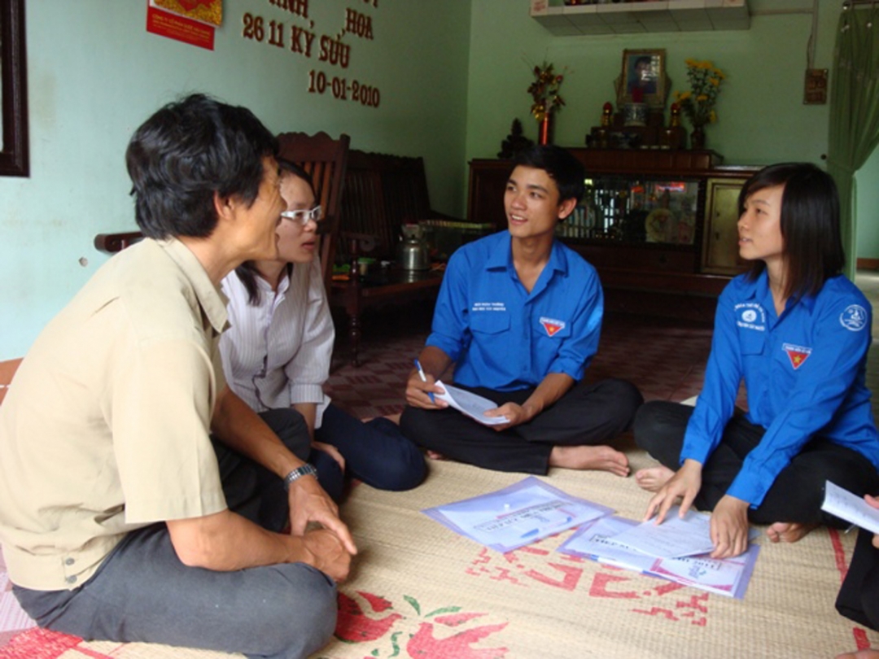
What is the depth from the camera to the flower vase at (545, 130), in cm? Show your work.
Edges: (546, 112), (544, 145)
Physical size across the line of sight: about 26.9 cm
Size in pixels = sqrt((546 - 544)^2 + (145 - 112)^2) = 33 px
Focal length: about 800 px
Depth = focal length * physical size / size in pixels = 800 * 26.9 / 33 = 652.1 cm
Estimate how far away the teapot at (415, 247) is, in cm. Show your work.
Edges: (412, 223), (414, 272)
Physical size across the line of sight: about 28.4 cm
Size in pixels = sqrt((414 - 412)^2 + (272 - 223)^2) = 49 px
Depth = focal length * physical size / size in pixels = 800 * 28.4 / 49 = 463.7 cm
